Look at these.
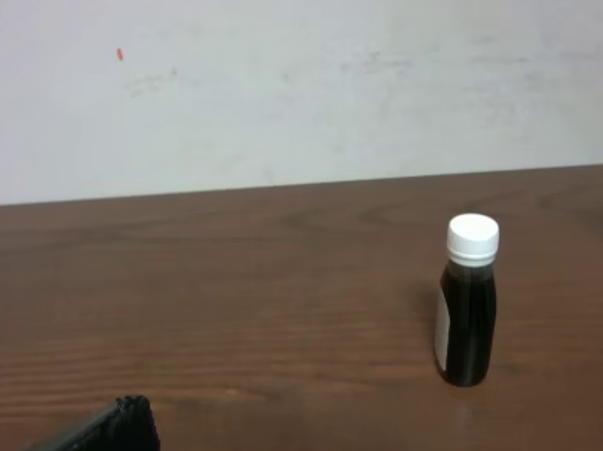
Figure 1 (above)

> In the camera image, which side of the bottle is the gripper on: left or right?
left
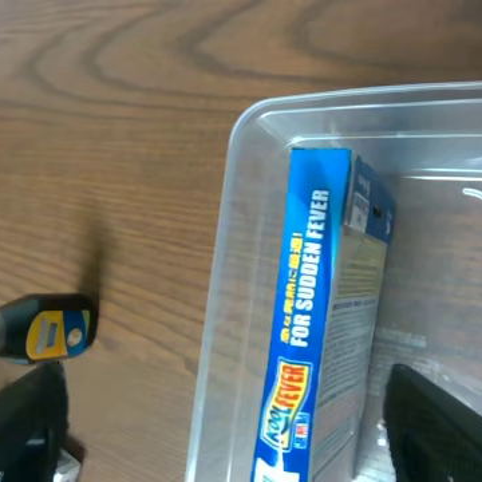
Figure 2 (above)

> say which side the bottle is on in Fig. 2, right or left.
left
